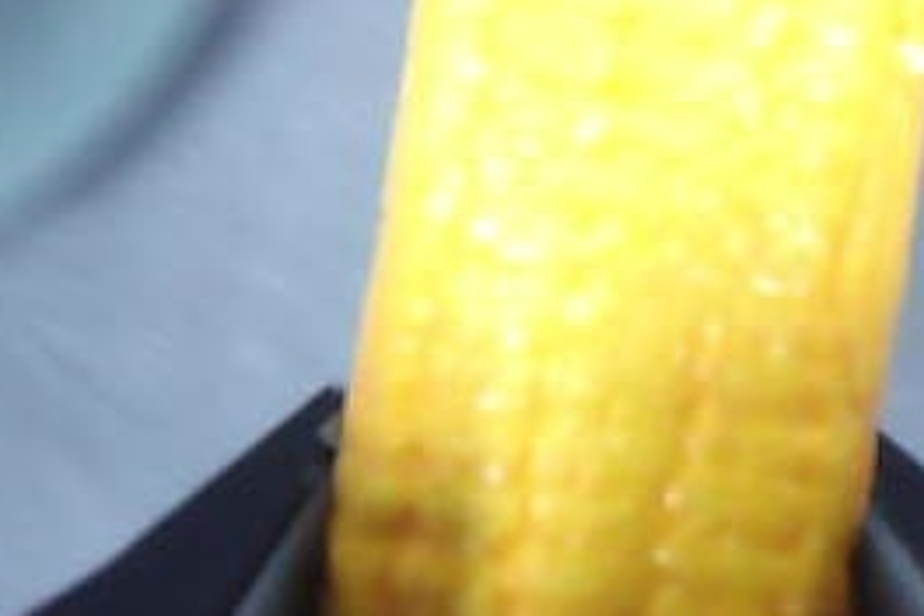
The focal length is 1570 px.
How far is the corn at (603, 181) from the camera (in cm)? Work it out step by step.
True size ≈ 3.3 cm
Opposite edges: (392, 152), (912, 225)
Size in pixels = √((912 − 392)² + (225 − 152)²) = 525 px
Distance = focal length × true size ÷ size in pixels = 1570 × 3.3 ÷ 525 = 9.9 cm
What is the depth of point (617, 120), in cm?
9.5
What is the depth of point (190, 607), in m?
0.090
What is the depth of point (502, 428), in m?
0.093
